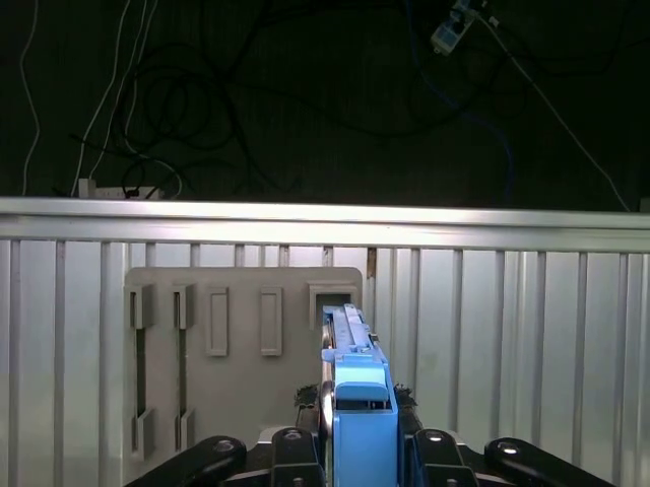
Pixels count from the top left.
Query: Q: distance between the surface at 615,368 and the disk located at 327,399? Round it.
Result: About 37 cm.
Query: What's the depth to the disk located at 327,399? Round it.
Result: About 13 cm.
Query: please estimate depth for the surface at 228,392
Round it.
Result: About 35 cm.
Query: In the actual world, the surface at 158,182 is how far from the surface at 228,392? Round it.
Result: About 98 cm.
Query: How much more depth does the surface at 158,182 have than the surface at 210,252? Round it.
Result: About 82 cm.
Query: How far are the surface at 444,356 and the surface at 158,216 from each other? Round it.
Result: About 29 cm.
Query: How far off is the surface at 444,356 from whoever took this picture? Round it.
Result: About 37 cm.
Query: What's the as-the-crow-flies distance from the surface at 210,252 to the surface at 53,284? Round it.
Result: About 14 cm.
